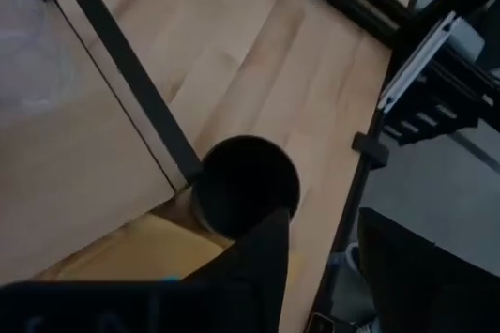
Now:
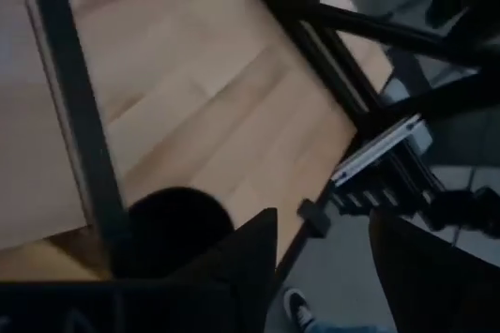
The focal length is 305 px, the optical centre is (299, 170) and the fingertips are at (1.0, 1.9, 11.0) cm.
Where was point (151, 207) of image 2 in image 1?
[219, 157]
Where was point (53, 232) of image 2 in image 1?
[150, 206]
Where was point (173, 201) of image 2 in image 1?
[237, 147]
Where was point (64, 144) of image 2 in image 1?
[136, 132]
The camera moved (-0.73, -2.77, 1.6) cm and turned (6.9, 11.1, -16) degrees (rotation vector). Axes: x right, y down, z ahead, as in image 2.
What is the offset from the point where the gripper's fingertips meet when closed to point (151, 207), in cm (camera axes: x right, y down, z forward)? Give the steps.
Same point in image 1: (219, 157)
Lens distortion: small
Corrected for the turn = (219, 157) rotated by (-6.9, -11.1, 16) degrees = (155, 162)
Disparity in y = 162 - 207 = -45 px
Pixels from centre = 162 - 170 = -8 px
Depth = (focal length · move down - pixels from centre · move ahead) / disparity = (305 · (-2.77) - (-8) · 1.6) / (-45) = (-844.85 - (-12.8)) / (-45) = -832.05 / (-45) = 18.5 cm
Right of the camera = (x - centre x) · depth / focal length = (151 - 299) · 18.5 / 305 = -9.0 cm
Down from the camera = (y - centre y) · depth / focal length = (207 - 170) · 18.5 / 305 = 2.2 cm
Offset = (right, down, depth) - fingertips = (-9.0, 2.2, 18.5) - (1.0, 1.9, 11.0) = (-10.0, 0.3, 7.5) cm
Between the fingers? no
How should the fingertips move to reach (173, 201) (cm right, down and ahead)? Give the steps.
Same point in image 1: (237, 147)
Lens distortion: small
Corrected for the turn = (237, 147) rotated by (-6.9, -11.1, 16) degrees = (178, 158)
Disparity in y = 158 - 201 = -43 px
Pixels from centre = 158 - 170 = -12 px
Depth = (focal length · move down - pixels from centre · move ahead) / disparity = (305 · (-2.77) - (-12) · 1.6) / (-43) = (-844.85 - (-19.2)) / (-43) = -825.65 / (-43) = 19.2 cm
Right of the camera = (x - centre x) · depth / focal length = (173 - 299) · 19.2 / 305 = -7.9 cm
Down from the camera = (y - centre y) · depth / focal length = (201 - 170) · 19.2 / 305 = 2.0 cm
Offset = (right, down, depth) - fingertips = (-7.9, 2.0, 19.2) - (1.0, 1.9, 11.0) = (-8.9, 0.1, 8.2) cm
Between the fingers? no
